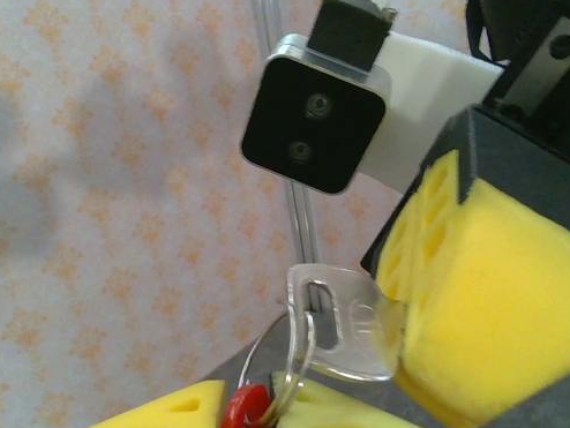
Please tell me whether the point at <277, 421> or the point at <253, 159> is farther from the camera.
the point at <253, 159>

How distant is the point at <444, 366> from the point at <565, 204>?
1.6 inches

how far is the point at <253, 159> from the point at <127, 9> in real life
23.9 inches

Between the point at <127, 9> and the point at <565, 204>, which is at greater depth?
the point at <127, 9>

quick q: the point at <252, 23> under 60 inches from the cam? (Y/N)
Y

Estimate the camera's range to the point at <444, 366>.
3.0 inches

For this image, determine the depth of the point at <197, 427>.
2.7 inches

